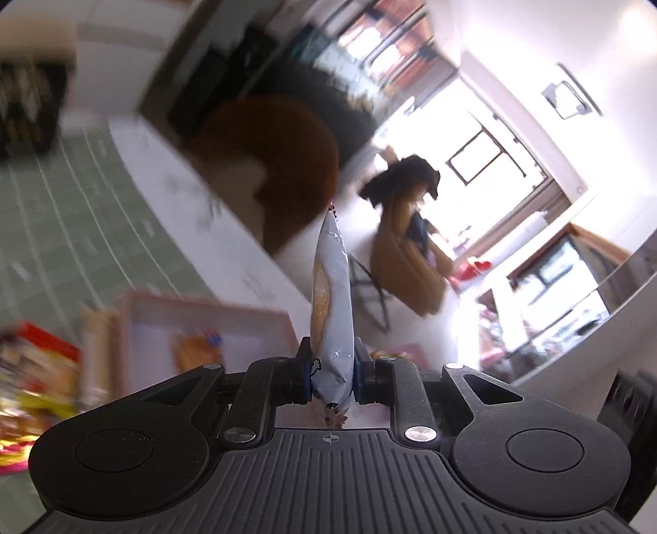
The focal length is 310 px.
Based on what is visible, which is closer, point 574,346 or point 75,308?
point 75,308

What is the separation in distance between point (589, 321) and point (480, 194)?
265.5 cm

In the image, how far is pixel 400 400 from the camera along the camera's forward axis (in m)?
0.075

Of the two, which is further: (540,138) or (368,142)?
(540,138)

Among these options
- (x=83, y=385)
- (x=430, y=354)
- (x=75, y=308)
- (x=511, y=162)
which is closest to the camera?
(x=83, y=385)

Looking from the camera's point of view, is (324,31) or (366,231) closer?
(324,31)

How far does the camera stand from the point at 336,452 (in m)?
0.055

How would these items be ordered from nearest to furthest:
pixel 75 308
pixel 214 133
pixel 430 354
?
pixel 75 308 < pixel 214 133 < pixel 430 354

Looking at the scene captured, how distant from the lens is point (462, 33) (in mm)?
2694

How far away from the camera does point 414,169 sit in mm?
1789

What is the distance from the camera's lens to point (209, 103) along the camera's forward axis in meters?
1.756

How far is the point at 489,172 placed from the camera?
158.49 inches

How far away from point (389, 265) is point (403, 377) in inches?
74.28

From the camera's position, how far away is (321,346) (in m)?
0.109

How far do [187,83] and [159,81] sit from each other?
0.836 m

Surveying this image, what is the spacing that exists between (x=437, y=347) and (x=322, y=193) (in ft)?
7.436

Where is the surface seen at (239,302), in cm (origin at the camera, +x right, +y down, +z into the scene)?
(-12.4, 4.3, 41.1)

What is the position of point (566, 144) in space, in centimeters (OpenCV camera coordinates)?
(304.1, -163.0, 280.9)

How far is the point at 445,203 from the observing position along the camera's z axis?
4412 millimetres

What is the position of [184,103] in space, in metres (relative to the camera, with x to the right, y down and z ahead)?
(-1.038, -1.211, 1.804)

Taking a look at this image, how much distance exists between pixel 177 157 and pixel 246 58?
1815 mm

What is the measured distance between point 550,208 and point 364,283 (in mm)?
3293

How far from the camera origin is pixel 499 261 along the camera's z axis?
3820 millimetres
